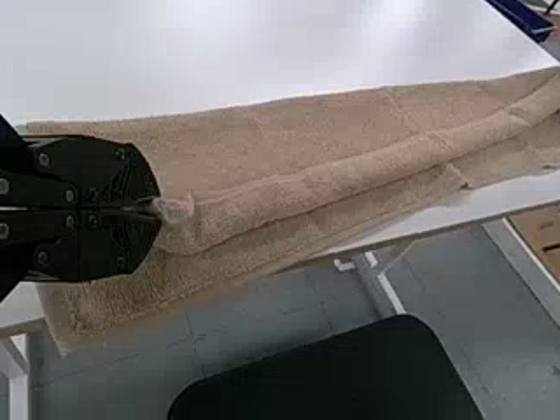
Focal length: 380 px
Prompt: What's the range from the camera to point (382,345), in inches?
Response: 30.9 in

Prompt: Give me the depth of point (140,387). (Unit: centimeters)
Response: 92.2 cm

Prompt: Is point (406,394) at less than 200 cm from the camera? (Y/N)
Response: Y

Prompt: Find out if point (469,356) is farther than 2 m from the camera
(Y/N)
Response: N

